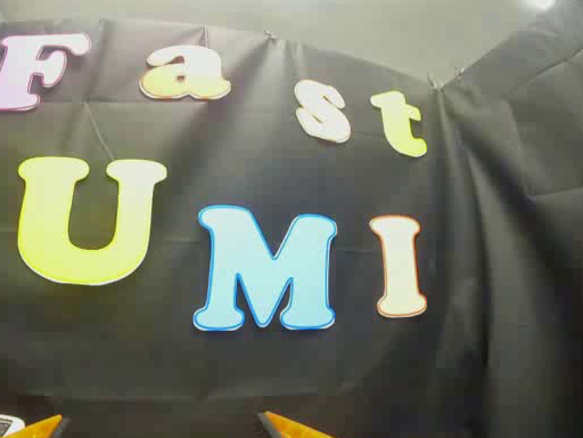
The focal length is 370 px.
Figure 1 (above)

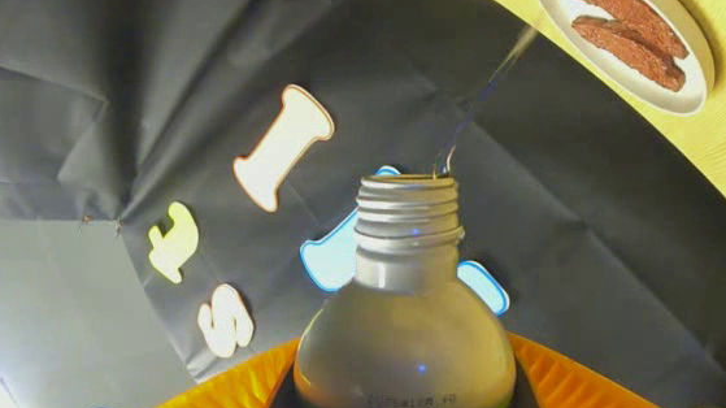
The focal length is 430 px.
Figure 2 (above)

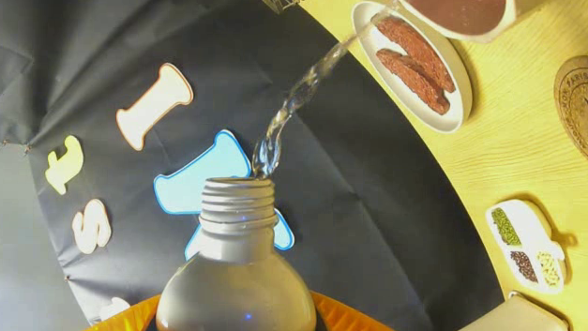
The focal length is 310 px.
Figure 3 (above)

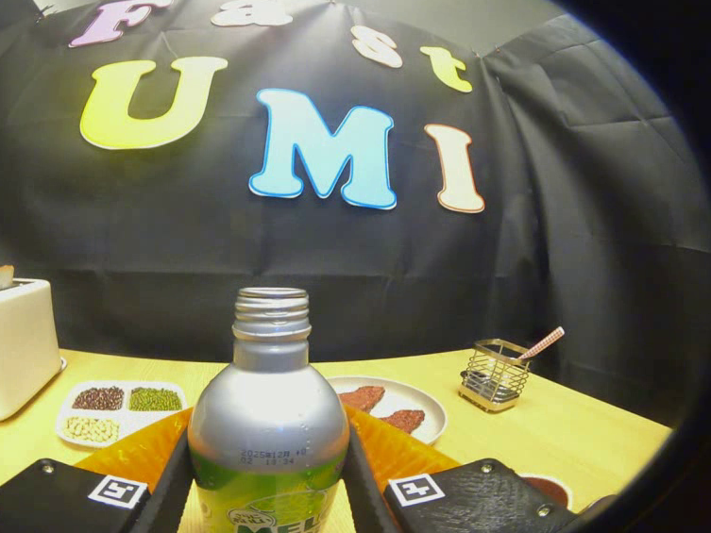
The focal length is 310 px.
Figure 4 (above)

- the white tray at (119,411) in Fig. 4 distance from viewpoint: 0.19 m.
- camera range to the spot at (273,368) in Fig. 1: 0.72 m.
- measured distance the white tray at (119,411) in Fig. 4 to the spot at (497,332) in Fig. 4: 0.94 m.
